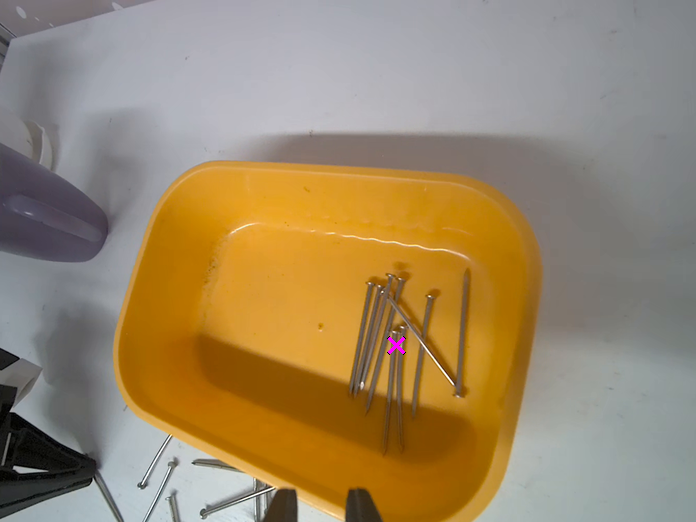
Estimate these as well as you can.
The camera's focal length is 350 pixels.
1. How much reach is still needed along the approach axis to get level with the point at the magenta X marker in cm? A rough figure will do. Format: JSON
{"estimate_cm": 13}
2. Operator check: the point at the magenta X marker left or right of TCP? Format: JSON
{"estimate": "right"}
